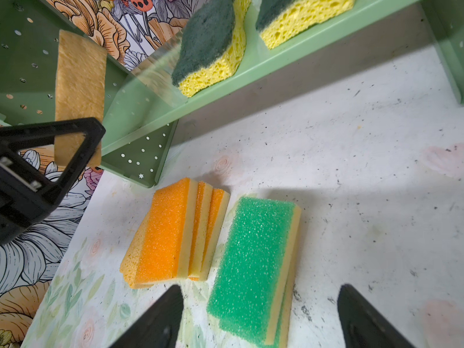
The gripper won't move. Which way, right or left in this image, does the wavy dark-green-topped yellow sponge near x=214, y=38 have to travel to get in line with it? right
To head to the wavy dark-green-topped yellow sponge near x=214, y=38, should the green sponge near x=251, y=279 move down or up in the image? up
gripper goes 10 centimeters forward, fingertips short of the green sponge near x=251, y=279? no
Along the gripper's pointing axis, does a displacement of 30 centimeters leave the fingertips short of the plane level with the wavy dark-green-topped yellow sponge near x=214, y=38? no
